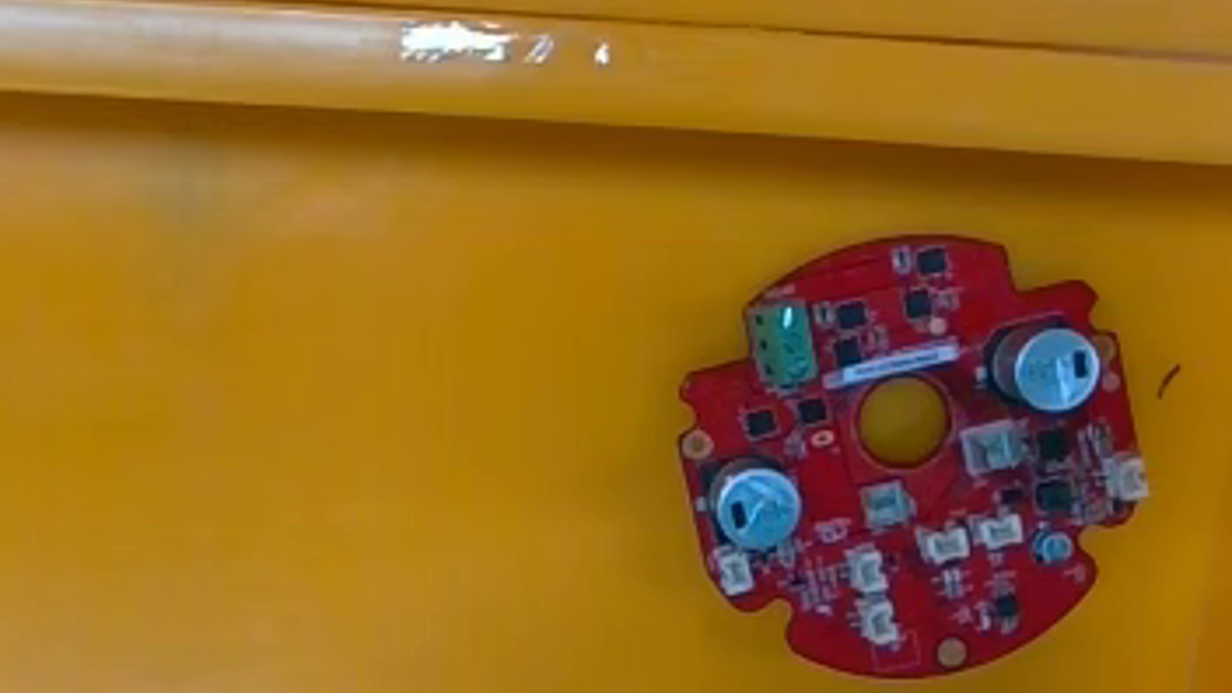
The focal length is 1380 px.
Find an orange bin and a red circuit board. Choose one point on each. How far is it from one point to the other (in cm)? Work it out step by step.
Orange bin: at (229, 92), depth ≈ 21.0 cm
Red circuit board: at (988, 544), depth ≈ 28.2 cm
Gap across the image ≈ 16.0 cm
Depth gap = 28.2 - 21.0 = 7.2 cm
Distance = √(gap across the image² + depth gap²) = √(16.0² + 7.2²) = 17.5 cm
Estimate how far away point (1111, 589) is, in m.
0.298
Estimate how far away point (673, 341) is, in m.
0.283
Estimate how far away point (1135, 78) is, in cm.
20.5
